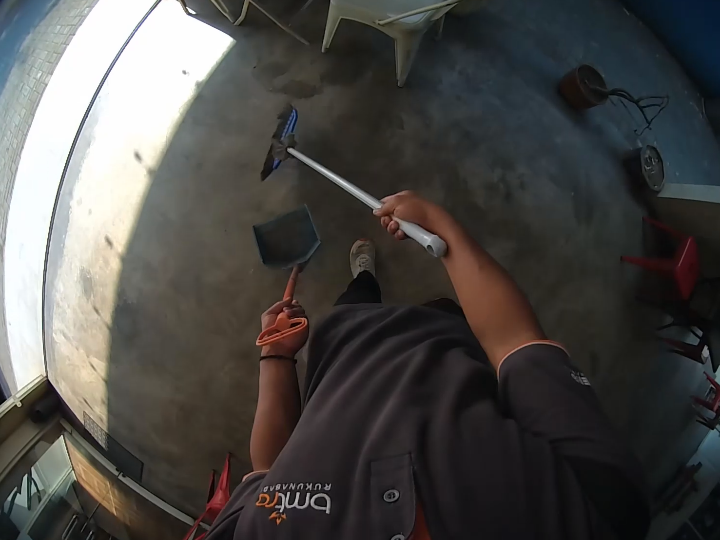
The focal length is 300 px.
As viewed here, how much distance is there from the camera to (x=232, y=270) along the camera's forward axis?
1367 mm

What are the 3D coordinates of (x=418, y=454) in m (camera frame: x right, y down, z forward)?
(0.043, 0.139, 0.194)

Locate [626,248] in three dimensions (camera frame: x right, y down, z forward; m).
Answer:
(1.702, -0.168, 1.372)

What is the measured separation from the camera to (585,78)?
3.385 feet

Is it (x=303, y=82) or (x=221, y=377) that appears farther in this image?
(x=221, y=377)

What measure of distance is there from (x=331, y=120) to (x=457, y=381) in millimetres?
1305

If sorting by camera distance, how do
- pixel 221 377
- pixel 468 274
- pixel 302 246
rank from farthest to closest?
pixel 221 377, pixel 302 246, pixel 468 274

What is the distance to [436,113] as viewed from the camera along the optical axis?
124.9 centimetres

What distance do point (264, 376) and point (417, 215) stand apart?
1.203 feet

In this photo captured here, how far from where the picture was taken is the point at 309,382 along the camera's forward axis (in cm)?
45.8

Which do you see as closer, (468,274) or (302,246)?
(468,274)

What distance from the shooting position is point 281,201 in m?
1.340

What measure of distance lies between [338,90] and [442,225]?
45.30 inches

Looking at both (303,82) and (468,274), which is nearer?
(468,274)

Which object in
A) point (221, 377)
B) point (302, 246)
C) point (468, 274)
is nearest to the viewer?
point (468, 274)

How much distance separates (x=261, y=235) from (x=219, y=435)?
1614 millimetres

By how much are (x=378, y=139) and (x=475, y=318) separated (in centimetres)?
113.9

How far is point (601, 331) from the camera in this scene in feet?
5.008

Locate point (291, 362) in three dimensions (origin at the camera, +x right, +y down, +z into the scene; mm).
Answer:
(-121, 159, 499)

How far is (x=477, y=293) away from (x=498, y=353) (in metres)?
0.085

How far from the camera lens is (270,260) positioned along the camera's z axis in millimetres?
1172

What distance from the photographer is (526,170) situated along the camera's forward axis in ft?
4.250

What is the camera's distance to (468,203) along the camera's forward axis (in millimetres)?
1362
